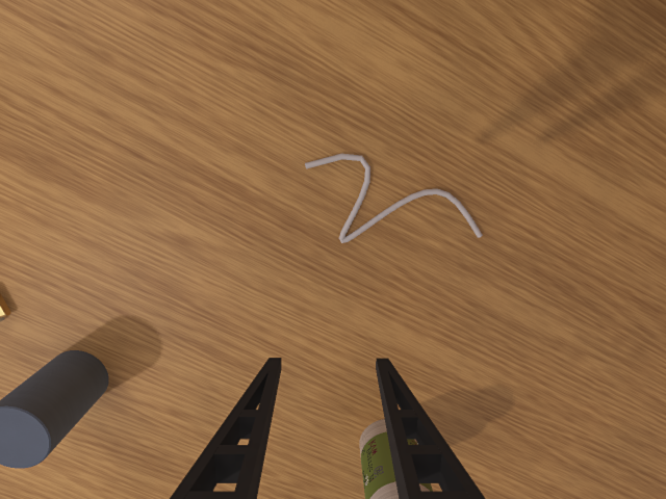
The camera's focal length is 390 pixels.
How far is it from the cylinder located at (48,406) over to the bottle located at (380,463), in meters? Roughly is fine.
0.22
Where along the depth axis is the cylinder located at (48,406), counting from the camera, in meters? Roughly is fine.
0.25
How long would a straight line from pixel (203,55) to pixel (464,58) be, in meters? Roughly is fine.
0.17
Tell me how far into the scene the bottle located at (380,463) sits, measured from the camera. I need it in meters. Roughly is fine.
0.28
